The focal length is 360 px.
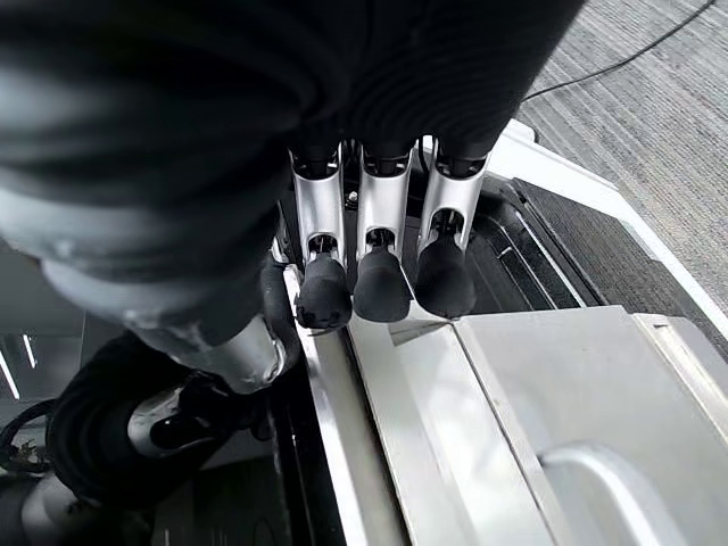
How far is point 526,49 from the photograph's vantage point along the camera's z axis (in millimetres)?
61

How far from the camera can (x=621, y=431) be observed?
186 millimetres

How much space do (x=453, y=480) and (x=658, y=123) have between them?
69.3cm

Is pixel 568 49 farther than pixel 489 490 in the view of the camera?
Yes

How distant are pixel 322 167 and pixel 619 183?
2.209ft

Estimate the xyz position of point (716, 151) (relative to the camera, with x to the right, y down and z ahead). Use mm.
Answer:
(516, -198, 489)

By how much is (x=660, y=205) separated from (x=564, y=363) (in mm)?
529

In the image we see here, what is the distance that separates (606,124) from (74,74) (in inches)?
30.63

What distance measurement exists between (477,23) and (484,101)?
0.020 meters

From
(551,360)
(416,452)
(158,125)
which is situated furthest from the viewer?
(551,360)

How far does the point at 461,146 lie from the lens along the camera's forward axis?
91 millimetres

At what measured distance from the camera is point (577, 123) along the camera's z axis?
2.099 feet

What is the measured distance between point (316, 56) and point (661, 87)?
29.31 inches

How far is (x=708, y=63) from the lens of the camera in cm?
49.2

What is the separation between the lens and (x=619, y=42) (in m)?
0.586

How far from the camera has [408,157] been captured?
0.387 ft

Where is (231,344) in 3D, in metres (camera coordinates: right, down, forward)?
(-0.029, 0.013, 0.090)

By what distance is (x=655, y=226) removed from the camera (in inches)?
21.42

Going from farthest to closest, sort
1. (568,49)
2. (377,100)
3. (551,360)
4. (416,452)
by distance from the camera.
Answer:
(568,49)
(551,360)
(416,452)
(377,100)

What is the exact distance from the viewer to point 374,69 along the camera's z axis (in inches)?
2.44

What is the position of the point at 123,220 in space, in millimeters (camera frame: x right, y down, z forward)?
(-31, -10, 49)

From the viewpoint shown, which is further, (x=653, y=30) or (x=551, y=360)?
(x=653, y=30)

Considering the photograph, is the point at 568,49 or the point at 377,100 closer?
the point at 377,100
